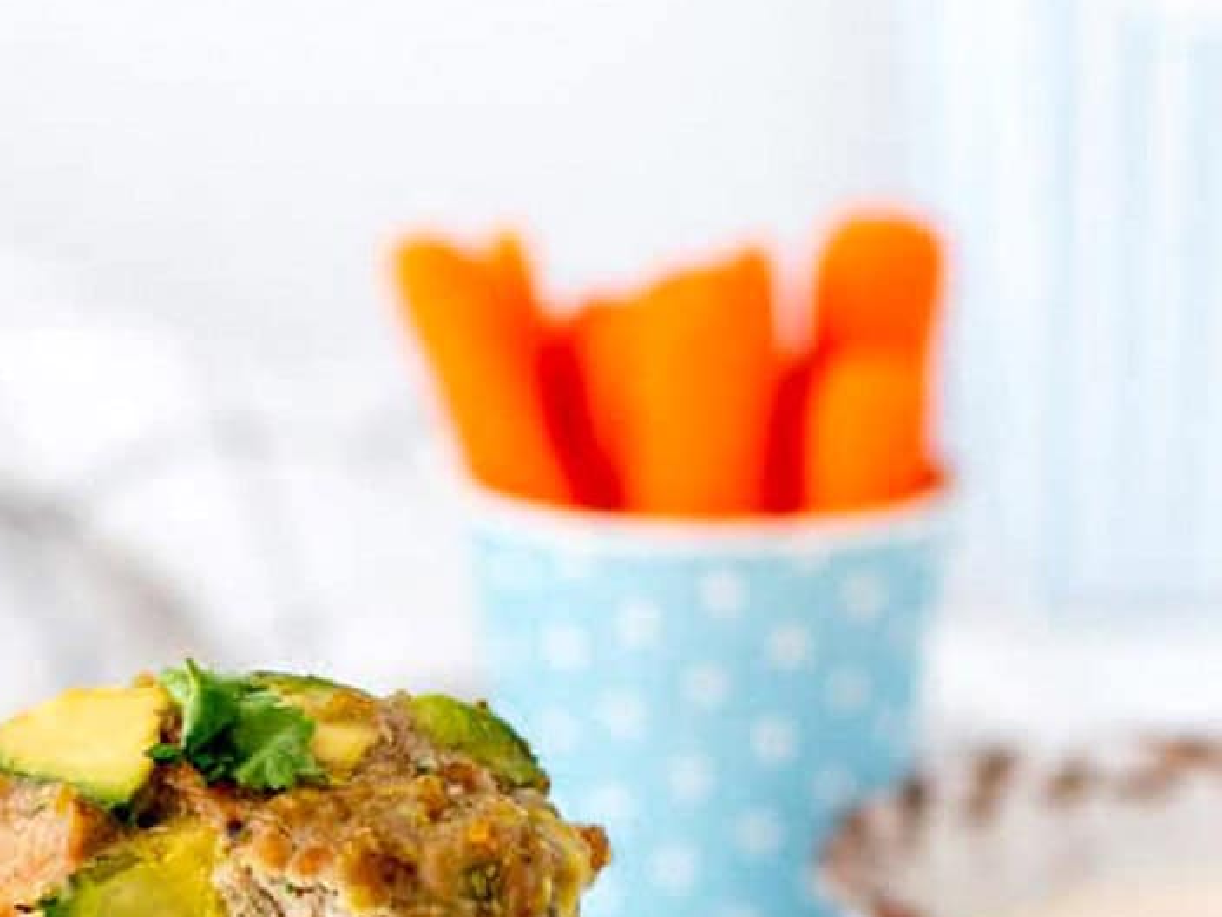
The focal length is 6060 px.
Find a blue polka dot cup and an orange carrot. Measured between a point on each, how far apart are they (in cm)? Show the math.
Blue polka dot cup: pixel (710, 712), depth ~ 82.7 cm
Orange carrot: pixel (698, 388), depth ~ 81.3 cm
Offset across the image ~ 4.3 cm
Depth offset = 82.7 - 81.3 = 1.4 cm
Total distance = sqrt(offset across the image**2 + depth offset**2) = sqrt(4.3**2 + 1.4**2) = 4.5 cm
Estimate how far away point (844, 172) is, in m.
1.13
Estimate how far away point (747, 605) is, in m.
0.82
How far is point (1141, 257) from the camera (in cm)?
104.3
